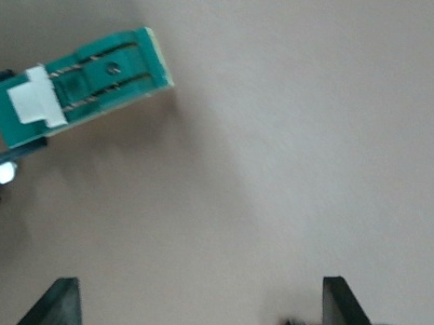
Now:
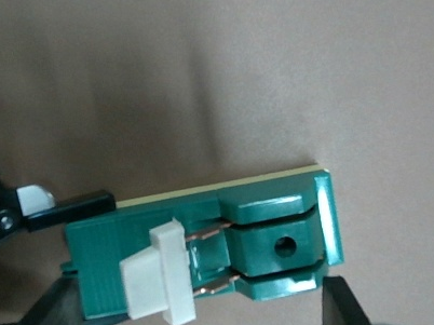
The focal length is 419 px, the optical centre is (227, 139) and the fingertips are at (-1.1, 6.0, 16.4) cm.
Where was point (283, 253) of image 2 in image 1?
[112, 73]
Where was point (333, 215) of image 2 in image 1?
[157, 54]
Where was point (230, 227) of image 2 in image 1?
[79, 66]
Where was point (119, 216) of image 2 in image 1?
[14, 78]
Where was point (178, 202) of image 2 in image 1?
[50, 63]
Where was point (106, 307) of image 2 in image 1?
[19, 138]
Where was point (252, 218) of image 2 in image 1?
[88, 55]
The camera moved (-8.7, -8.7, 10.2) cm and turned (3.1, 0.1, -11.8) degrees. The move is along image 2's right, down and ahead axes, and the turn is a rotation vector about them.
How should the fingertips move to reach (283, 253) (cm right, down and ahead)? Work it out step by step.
In image 1: (112, 73)
Lens distortion: small
Corrected for the turn = (112, 73) rotated by (-3.1, -0.1, 11.8) degrees = (126, 74)
Disparity in y = 74 − 253 = -179 px
Pixels from centre = 74 − 139 = -65 px
Depth = (focal length × move down − pixels from centre × move ahead) / disparity = (419 × (-8.7) − (-65) × 10.2) / (-179) = (-3645.3 − (-663)) / (-179) = -2982.3 / (-179) = 16.7 cm
Right of the camera = (x − centre x) × depth / focal length = (283 − 227) × 16.7 / 419 = 2.2 cm
Down from the camera = (y − centre y) × depth / focal length = (253 − 139) × 16.7 / 419 = 4.5 cm
From the fingertips = (right, down, depth) − fingertips = (2.2, 4.5, 16.7) − (-1.1, 6.0, 16.4) = (3.3, -1.5, 0.3) cm
Between the fingers? maybe
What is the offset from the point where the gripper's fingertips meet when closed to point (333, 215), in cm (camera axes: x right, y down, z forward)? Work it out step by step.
In image 1: (157, 54)
Lens distortion: small
Corrected for the turn = (157, 54) rotated by (-3.1, -0.1, 11.8) degrees = (173, 65)
Disparity in x = 173 − 333 = -160 px
Pixels from centre = 173 − 227 = -54 px
Depth = (focal length × move right − pixels from centre × move ahead) / disparity = (419 × (-8.7) − (-54) × 10.2) / (-160) = (-3645.3 − (-550.8)) / (-160) = -3094.5 / (-160) = 19.3 cm
Right of the camera = (x − centre x) × depth / focal length = (333 − 227) × 19.3 / 419 = 4.9 cm
Down from the camera = (y − centre y) × depth / focal length = (215 − 139) × 19.3 / 419 = 3.5 cm
From the fingertips = (right, down, depth) − fingertips = (4.9, 3.5, 19.3) − (-1.1, 6.0, 16.4) = (6.0, -2.5, 2.9) cm
Between the fingers? no
